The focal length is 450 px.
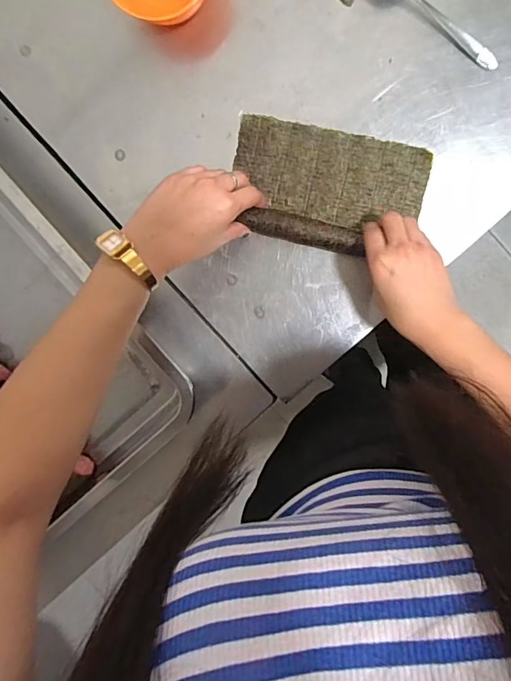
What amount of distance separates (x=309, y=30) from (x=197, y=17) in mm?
117

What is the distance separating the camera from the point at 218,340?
501mm

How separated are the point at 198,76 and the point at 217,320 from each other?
25.8 cm

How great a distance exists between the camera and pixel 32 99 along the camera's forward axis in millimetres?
485

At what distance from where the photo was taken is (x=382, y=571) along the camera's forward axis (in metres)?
0.190

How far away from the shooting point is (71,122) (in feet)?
1.592

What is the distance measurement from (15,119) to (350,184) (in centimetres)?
36.6

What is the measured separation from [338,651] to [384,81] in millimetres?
458

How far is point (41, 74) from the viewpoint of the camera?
18.99 inches

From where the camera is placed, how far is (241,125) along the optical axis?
45.0 cm

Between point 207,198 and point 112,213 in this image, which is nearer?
point 207,198

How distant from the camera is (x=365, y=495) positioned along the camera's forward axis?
303 mm

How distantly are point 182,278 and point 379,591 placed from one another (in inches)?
14.52

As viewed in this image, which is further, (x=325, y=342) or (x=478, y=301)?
(x=478, y=301)

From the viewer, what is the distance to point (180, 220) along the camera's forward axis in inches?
14.95

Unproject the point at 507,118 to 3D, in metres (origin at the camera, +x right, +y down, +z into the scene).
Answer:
(0.255, -0.226, 0.400)

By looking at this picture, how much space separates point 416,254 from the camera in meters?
0.369

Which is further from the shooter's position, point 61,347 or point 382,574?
point 61,347

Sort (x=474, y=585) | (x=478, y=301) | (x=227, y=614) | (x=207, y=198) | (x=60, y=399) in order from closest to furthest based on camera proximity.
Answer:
(x=474, y=585)
(x=227, y=614)
(x=60, y=399)
(x=207, y=198)
(x=478, y=301)

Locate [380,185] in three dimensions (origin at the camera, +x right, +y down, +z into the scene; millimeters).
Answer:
(130, -162, 434)

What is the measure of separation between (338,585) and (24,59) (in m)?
0.562

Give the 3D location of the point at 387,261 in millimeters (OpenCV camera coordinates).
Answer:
(115, -70, 369)

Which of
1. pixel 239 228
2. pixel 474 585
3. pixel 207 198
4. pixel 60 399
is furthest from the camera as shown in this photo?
pixel 239 228
